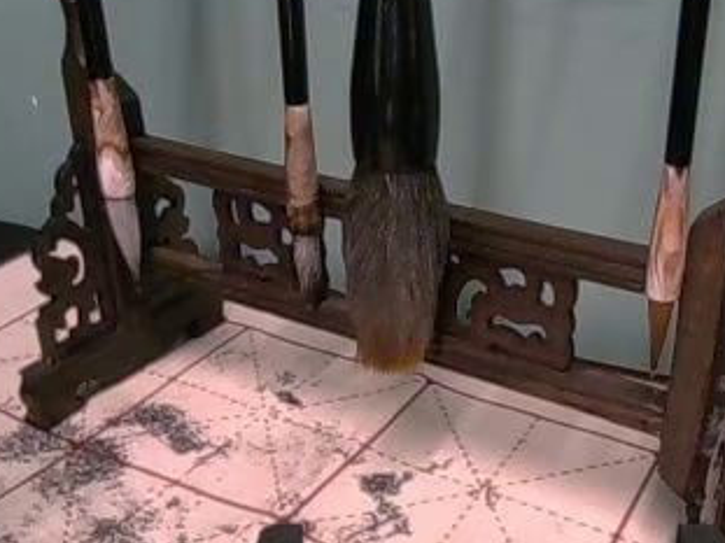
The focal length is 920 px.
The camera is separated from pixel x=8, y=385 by 40.3 centimetres.
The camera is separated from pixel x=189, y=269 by 36.4 centimetres.
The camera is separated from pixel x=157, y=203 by 37.8 centimetres.
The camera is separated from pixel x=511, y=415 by 36.3 centimetres.
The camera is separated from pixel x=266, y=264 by 34.4 centimetres.
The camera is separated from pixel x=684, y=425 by 25.1 centimetres.
